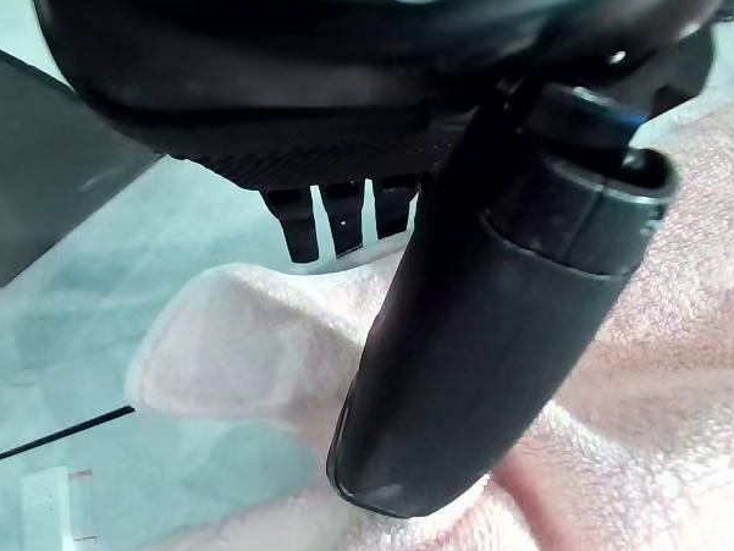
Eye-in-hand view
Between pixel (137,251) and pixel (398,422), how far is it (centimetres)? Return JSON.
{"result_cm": 38.3}
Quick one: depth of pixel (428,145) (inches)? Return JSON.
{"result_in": 2.6}
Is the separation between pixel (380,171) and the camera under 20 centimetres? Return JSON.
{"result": true}
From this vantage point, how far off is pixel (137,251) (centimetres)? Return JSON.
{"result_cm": 37.2}
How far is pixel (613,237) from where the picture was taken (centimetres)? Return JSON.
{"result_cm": 4.9}
